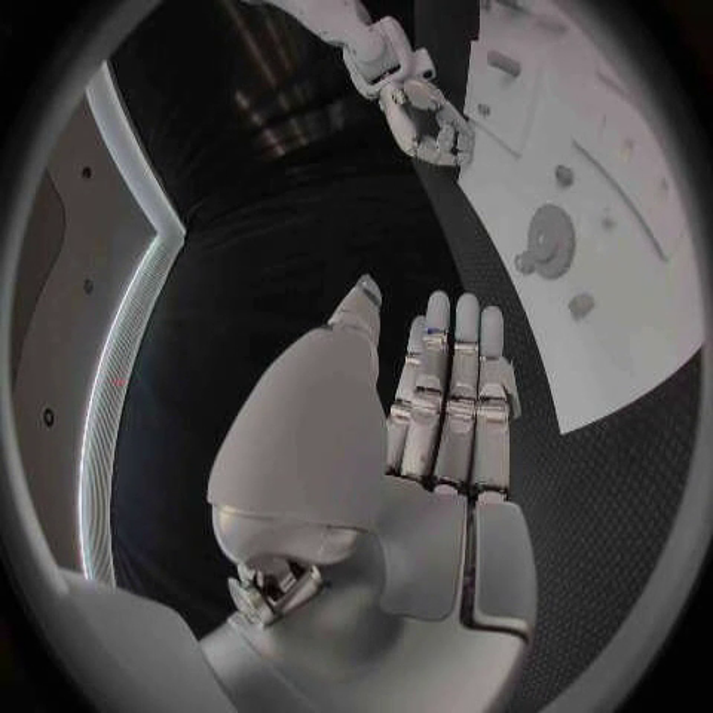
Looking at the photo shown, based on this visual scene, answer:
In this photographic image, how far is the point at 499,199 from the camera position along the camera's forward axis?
0.193 metres

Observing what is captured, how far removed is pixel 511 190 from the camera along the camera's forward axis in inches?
6.53

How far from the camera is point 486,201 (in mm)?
224

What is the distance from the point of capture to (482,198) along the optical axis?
0.766 feet

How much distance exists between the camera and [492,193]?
0.206 m

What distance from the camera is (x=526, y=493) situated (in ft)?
0.584

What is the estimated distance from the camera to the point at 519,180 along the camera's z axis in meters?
0.149

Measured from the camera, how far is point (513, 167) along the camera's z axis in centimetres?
15.1
